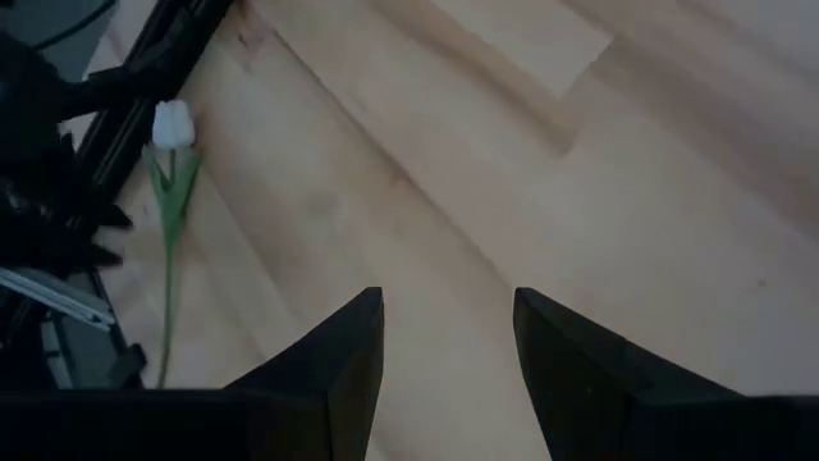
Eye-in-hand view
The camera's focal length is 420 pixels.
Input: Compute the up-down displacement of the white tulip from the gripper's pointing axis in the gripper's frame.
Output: Just 0.016 m up.
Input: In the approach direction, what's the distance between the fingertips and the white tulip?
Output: I'd say 0.284 m.
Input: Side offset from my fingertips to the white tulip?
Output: Roughly 0.226 m left.
